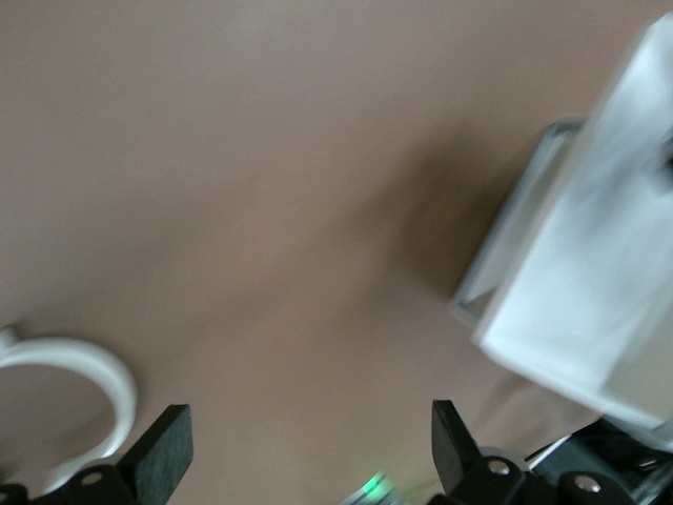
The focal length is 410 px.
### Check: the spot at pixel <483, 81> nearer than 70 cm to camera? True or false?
true

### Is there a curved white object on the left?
Yes, there is a curved white object on the left.

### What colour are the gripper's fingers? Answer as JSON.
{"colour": "black"}

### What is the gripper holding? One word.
Nothing

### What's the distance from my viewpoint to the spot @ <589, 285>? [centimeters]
35.2 cm

